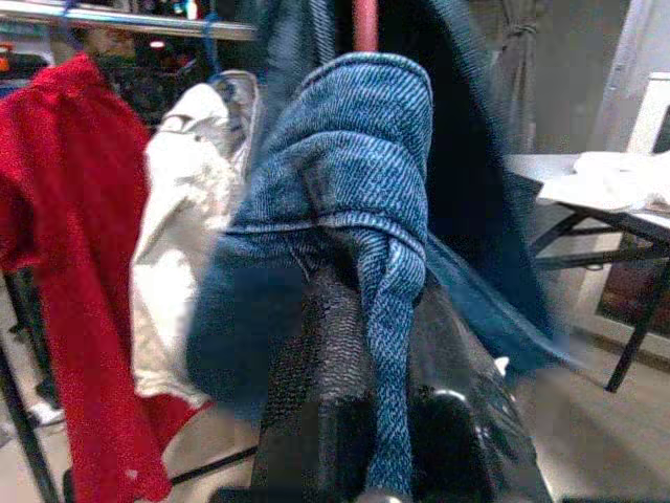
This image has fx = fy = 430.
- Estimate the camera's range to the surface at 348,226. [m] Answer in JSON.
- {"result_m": 0.074}
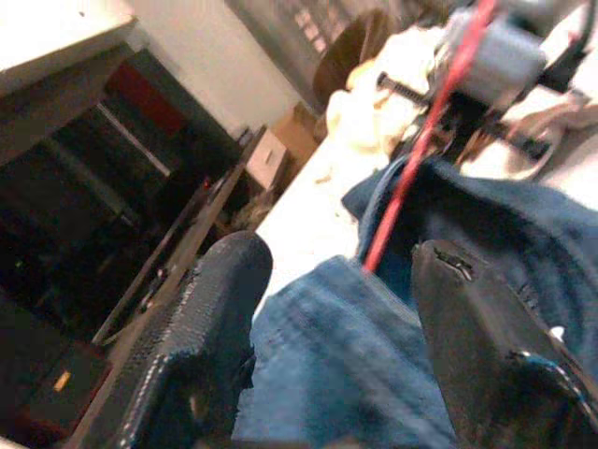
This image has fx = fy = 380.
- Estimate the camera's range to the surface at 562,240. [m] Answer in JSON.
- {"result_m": 0.241}
